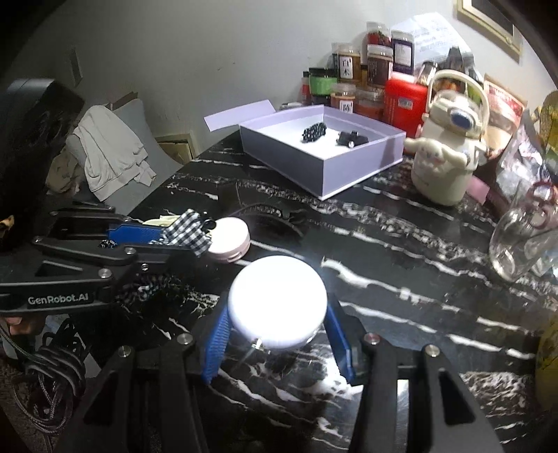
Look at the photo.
Depth reading at pixel (258, 290)? I need it in inches.
=> About 3.9 inches
the depth at pixel (429, 271)? I need it in inches.
=> About 7.3 inches
What's the z-distance of pixel (335, 275) from the camera? I need it in inches.
=> About 7.8 inches
depth from camera for pixel (418, 323)
I need it in inches.
=> About 6.0 inches
What depth does the camera see pixel (427, 189) at? I need it in inches.
=> About 9.6 inches
